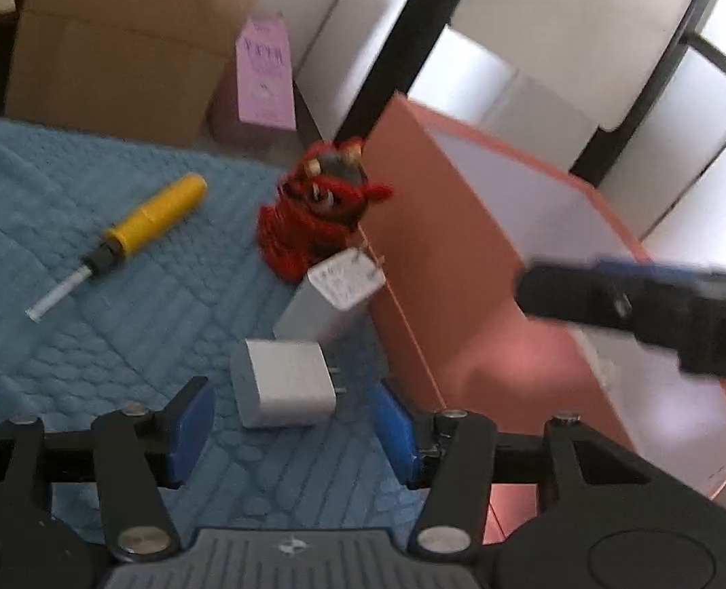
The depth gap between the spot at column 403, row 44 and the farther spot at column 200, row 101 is 55 centimeters.
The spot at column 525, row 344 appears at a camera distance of 26 centimeters.
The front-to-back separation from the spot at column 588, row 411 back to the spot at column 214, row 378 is 4 centimeters.
